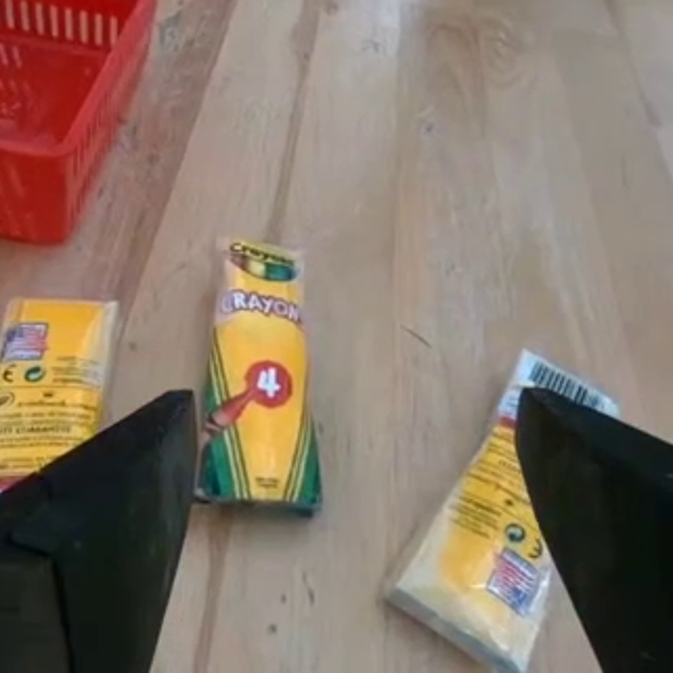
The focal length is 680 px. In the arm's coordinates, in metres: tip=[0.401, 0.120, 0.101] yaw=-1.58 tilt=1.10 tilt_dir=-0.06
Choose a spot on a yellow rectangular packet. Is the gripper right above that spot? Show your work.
Yellow rectangular packet: at (256, 460)
Spot straight below the gripper: (291, 620)
Error right in the image ≈ -0.012 m
Error up in the image ≈ 0.037 m
Image right, in the arm's axes = (cos(yaw), sin(yaw)) = (cos(-1.58), sin(-1.58)) = (-0.009, -1.000)
Image up, in the arm's axes = (-sin(yaw), cos(yaw)) = (1.000, -0.009)
Move = error right * image right + error up * image up = -0.012 * (-0.009, -1.000) + 0.037 * (1.000, -0.009) = (0.037, 0.012) m
Target = tip + move = (0.401, 0.120) + (0.037, 0.012) = (0.438, 0.132) m
Distance to move = sqrt(0.037^2 + 0.012^2) = 0.039 m
Lined up (within 0.02 m)? 0.039 >= 0.02, so no
